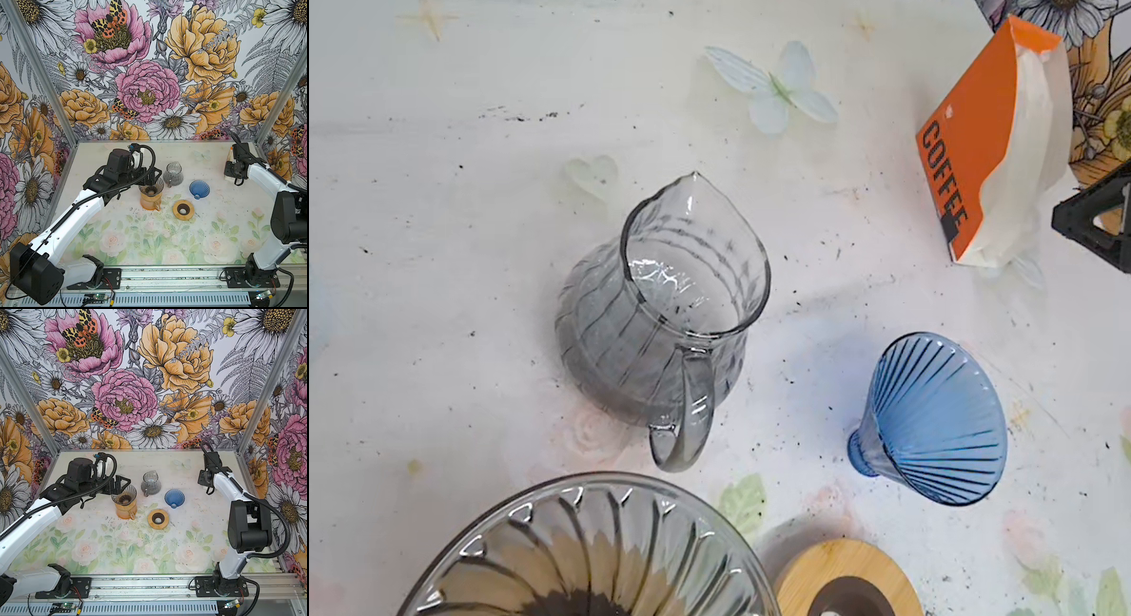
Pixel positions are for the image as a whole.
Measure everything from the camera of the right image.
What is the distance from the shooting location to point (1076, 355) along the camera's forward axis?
0.54m

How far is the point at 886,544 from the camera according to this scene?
395mm

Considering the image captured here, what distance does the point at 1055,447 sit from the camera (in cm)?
48.4

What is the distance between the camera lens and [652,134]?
46.4cm

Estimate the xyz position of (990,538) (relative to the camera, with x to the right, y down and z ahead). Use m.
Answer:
(0.190, 0.151, 0.426)

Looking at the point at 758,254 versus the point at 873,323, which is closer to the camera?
the point at 758,254

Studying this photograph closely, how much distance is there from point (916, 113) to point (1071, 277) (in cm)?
20.9

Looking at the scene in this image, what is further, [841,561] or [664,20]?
[664,20]

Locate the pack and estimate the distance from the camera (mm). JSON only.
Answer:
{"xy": [974, 160], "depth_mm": 498}

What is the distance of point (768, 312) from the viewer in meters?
0.44

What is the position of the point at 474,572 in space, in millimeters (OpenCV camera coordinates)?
(-65, 67, 179)

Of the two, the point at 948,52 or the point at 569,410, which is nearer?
the point at 569,410

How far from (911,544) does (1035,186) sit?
0.28 metres

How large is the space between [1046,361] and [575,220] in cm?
39.5

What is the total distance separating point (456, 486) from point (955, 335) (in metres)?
0.36

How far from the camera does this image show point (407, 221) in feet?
1.23

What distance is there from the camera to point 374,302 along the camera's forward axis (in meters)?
0.35

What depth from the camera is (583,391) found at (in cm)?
35.3
